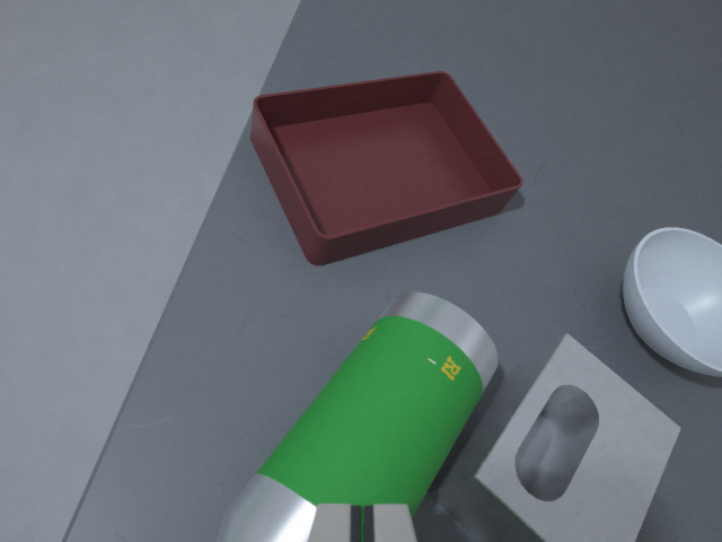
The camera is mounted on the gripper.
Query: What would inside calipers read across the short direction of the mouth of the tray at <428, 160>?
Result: 91mm
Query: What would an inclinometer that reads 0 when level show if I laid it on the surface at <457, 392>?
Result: 32°
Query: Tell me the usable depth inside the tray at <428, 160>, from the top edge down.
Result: 24mm
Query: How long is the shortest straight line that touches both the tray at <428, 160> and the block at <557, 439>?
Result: 85mm
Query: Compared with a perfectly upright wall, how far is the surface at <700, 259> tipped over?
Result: 26°
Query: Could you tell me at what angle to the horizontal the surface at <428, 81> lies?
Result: 90°
